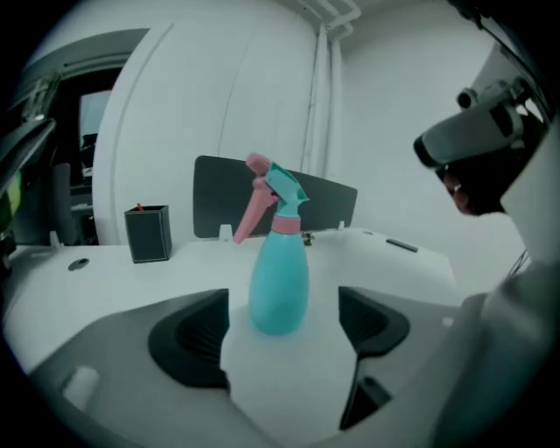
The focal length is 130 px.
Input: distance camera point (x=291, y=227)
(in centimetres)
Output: ~11.6 cm.
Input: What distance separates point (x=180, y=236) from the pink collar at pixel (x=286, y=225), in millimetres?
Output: ~603 mm.
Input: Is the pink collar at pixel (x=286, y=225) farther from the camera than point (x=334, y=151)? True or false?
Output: False.
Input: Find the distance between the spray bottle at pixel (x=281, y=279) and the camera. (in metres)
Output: ~0.113 m.
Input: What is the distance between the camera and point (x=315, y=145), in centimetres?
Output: ~68.9 cm.
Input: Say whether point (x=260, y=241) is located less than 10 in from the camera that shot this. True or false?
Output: False.
